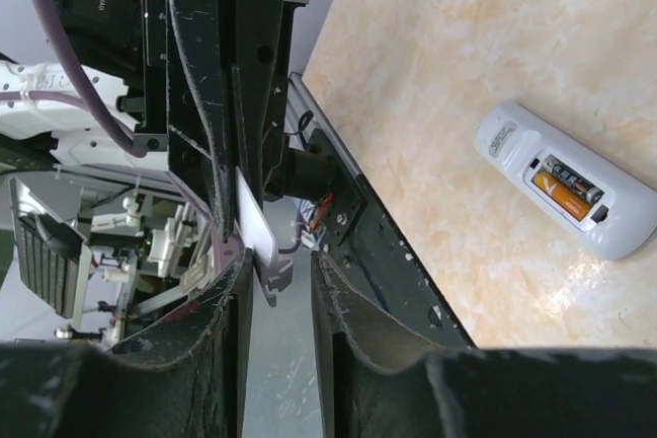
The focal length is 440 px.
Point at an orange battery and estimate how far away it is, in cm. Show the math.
Pixel: (575, 205)
Endpoints: (536, 173), (585, 214)
Apparent size = sqrt((585 - 536)**2 + (214 - 173)**2) = 64 px
Physical size ~ 4.0 cm
Distance = focal length * physical size / apparent size = 440 * 4.0 / 64 = 27.5 cm
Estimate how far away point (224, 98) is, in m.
0.179
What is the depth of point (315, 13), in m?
0.757
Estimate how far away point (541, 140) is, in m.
0.286
